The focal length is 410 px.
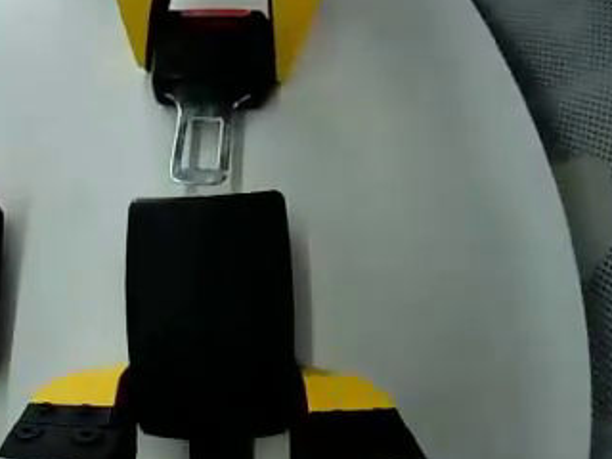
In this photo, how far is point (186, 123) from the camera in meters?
0.163

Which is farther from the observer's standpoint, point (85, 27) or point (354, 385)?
point (85, 27)

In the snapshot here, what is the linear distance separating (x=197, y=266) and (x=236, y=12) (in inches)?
4.51

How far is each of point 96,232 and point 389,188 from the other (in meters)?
0.123

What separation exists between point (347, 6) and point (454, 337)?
18.4cm

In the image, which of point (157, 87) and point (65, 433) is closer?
point (65, 433)

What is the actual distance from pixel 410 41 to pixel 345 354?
0.168 m

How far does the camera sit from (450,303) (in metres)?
0.158

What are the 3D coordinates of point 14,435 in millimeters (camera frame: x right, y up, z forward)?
(-58, -48, 62)

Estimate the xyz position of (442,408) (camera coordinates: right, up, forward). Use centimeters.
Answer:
(5.7, -7.0, 14.3)

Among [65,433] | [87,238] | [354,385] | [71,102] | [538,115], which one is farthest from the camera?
[538,115]

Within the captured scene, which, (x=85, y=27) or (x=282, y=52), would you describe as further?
(x=85, y=27)

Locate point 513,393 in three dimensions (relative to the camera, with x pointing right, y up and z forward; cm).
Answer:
(9.2, -7.0, 14.8)

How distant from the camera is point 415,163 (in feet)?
0.584

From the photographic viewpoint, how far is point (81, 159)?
0.155 m

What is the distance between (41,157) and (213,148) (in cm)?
8.1

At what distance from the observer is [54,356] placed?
12.6 centimetres

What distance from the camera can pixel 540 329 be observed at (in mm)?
159

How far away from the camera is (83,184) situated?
0.152 metres

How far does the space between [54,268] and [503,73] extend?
25.5cm

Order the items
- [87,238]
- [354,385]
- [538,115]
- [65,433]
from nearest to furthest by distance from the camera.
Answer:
[65,433]
[354,385]
[87,238]
[538,115]

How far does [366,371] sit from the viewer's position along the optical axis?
144 mm

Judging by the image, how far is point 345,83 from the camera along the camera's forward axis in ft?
0.619
